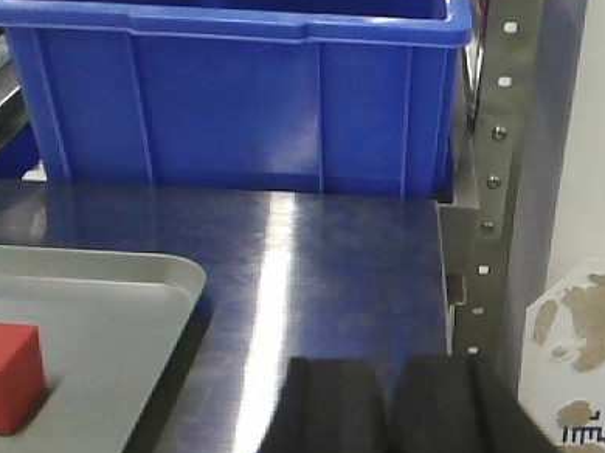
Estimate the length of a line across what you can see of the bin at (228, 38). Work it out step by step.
Physical size ≈ 31.8 cm
Edge pixels: (7, 29), (460, 49)
Apparent size = sqrt((460 - 7)^2 + (49 - 29)^2) = 453 px
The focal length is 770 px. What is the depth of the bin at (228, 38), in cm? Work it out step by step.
Distance from the camera = focal length * physical size / apparent size = 770 * 31.8 / 453 = 54.1 cm
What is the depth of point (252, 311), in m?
0.44
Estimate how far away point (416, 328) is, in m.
0.43
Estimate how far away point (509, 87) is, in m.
0.70
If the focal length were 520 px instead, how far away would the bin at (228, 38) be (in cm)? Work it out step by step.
Distance from the camera = focal length * physical size / apparent size = 520 * 31.8 / 453 = 36.5 cm
